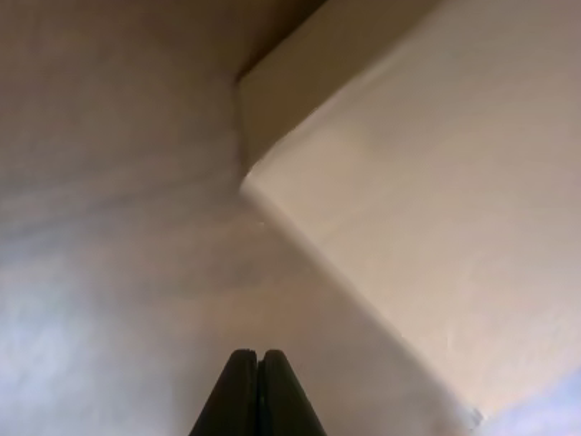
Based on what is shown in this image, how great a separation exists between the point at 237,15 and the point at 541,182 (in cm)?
13.4

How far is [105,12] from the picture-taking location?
185 mm

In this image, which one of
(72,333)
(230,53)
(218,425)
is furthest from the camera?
(72,333)

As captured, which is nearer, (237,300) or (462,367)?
(462,367)

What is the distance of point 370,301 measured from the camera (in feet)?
0.443

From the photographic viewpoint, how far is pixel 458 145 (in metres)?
0.120

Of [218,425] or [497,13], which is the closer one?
[218,425]

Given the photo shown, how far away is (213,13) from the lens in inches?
7.50

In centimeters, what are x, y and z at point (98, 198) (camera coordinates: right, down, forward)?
(-9.5, -1.0, 22.4)

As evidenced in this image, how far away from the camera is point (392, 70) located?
10.9 centimetres

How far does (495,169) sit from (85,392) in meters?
0.271

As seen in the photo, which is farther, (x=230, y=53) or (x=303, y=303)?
(x=303, y=303)

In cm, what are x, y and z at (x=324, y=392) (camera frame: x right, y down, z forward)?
(2.2, 11.5, 31.1)

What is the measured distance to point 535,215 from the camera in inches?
5.04

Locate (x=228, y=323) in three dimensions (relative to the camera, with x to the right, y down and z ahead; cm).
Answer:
(-3.6, 6.1, 27.2)

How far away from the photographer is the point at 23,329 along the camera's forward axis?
10.06 inches

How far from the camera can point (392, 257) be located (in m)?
0.130

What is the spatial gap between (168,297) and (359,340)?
119mm

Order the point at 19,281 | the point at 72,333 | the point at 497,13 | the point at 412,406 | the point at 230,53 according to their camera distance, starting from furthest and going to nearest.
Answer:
1. the point at 412,406
2. the point at 72,333
3. the point at 19,281
4. the point at 230,53
5. the point at 497,13

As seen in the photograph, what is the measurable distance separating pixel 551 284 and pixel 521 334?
18 millimetres

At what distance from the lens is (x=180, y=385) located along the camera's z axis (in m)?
0.291

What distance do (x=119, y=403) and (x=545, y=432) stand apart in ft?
1.027
